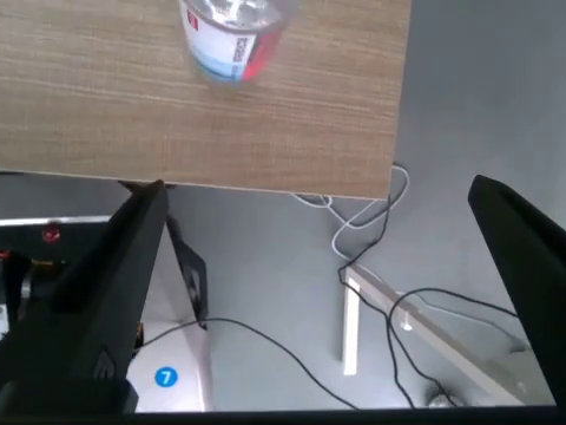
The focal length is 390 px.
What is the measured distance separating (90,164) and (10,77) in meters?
0.080

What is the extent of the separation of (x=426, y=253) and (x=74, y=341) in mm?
1285

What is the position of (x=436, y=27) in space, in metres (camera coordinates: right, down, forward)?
(0.473, -0.567, 1.170)

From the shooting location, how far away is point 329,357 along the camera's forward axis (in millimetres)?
1222

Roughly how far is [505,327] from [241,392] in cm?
93.8

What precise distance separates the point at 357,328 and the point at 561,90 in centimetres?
104.4

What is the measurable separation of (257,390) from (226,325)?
230mm

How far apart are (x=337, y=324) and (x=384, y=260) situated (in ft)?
0.821

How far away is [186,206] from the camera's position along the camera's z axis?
1081 millimetres

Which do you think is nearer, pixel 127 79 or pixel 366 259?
pixel 127 79

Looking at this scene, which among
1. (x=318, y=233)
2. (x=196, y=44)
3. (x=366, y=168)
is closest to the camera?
(x=196, y=44)

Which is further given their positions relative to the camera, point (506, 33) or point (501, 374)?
point (506, 33)

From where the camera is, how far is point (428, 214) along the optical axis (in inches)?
48.44

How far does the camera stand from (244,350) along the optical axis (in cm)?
115.9

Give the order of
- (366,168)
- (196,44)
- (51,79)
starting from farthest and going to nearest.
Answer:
(366,168), (51,79), (196,44)

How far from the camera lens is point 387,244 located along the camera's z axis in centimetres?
121.6

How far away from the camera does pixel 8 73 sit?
0.275 metres

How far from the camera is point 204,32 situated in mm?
168

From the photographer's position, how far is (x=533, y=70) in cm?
124.1

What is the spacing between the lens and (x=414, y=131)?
1.189 meters

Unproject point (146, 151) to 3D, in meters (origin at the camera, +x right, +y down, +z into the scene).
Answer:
(-0.105, -0.047, 0.299)

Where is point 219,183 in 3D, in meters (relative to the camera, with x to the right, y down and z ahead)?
(-0.051, -0.024, 0.316)

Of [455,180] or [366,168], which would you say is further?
[455,180]
